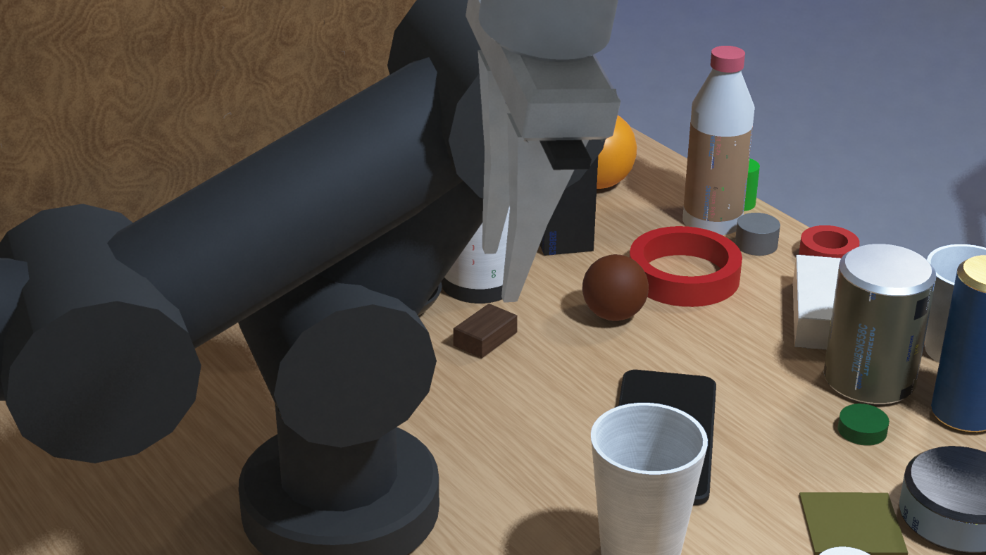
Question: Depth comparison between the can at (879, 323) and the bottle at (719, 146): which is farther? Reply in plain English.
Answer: It's the bottle.

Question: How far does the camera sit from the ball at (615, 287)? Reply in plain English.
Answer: Its depth is about 1.304 m.

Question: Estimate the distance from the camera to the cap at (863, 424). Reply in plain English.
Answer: 1.197 m or so.

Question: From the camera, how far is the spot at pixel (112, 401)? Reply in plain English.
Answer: Maybe 0.883 m.

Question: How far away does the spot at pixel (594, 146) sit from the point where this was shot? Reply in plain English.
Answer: That's 0.974 m.

